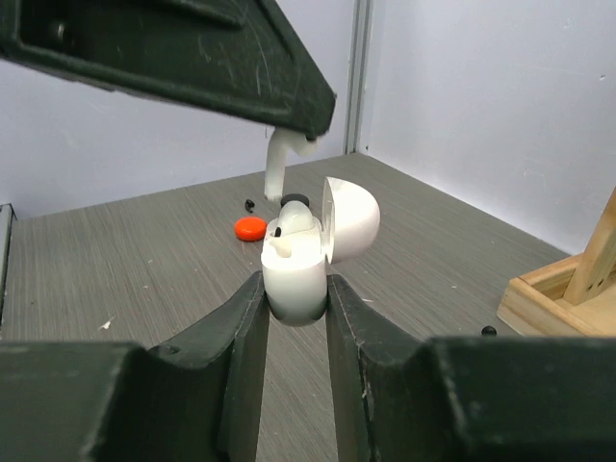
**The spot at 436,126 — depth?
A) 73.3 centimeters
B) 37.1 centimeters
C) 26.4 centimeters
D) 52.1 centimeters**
A

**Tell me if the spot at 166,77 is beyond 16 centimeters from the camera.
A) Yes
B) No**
B

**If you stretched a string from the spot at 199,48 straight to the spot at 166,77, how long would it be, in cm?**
1.2 centimeters

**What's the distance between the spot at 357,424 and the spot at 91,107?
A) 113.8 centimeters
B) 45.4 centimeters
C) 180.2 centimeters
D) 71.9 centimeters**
D

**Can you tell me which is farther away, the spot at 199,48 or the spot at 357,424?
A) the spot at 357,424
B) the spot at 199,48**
B

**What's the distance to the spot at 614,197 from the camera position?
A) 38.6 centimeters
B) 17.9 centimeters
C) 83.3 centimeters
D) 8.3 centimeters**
A

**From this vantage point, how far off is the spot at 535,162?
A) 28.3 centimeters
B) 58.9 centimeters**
B

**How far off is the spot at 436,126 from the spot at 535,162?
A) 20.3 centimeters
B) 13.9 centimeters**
A

